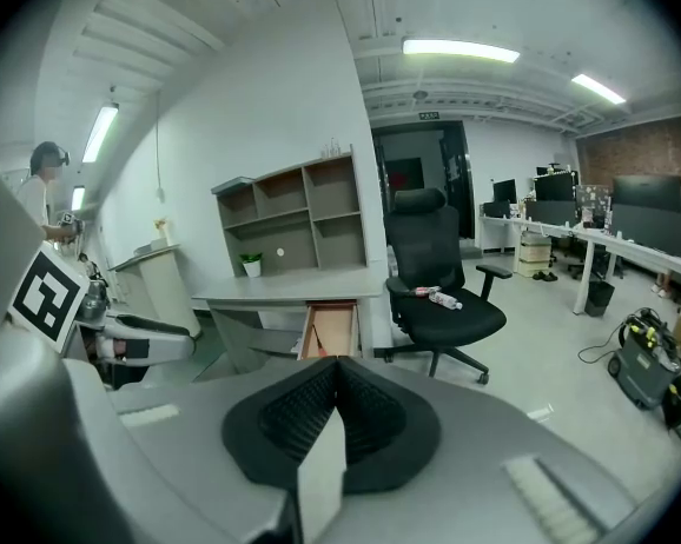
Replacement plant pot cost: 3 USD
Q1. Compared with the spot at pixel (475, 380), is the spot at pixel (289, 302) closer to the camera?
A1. yes

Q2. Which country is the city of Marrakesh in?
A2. Marrakesh is in Morocco.

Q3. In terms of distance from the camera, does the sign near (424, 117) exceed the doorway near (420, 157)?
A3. no

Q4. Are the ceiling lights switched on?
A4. Yes, they're on.

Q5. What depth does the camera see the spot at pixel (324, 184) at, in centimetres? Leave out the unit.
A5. 91.5

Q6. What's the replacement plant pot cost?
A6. 3 USD

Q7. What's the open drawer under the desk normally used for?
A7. It's normally used for storing small items like tools or stationery.

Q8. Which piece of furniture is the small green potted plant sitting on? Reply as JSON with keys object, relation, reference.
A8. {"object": "potted plant", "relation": "on", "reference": "desk"}

